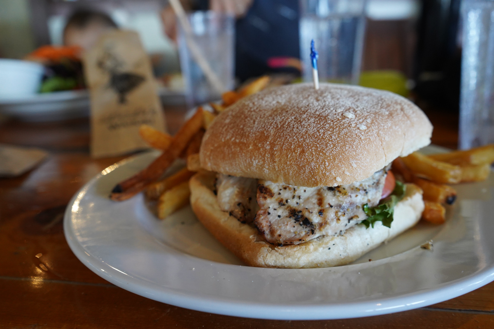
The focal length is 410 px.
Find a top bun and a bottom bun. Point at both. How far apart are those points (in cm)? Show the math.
Top bun: at (314, 135), depth ≈ 20.1 cm
Bottom bun: at (302, 251), depth ≈ 19.9 cm
Offset in the image plane ≈ 5.7 cm
Depth offset = 20.1 - 19.9 = 0.2 cm
Distance = √(offset in the image plane² + depth offset²) = √(5.7² + 0.2²) = 5.7 cm
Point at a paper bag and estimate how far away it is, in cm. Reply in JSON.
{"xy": [120, 94], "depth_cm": 41.6}
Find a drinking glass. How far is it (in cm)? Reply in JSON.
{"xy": [213, 52], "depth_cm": 50.8}
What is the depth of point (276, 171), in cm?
20.6
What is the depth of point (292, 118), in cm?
21.2
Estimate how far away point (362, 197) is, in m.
0.21
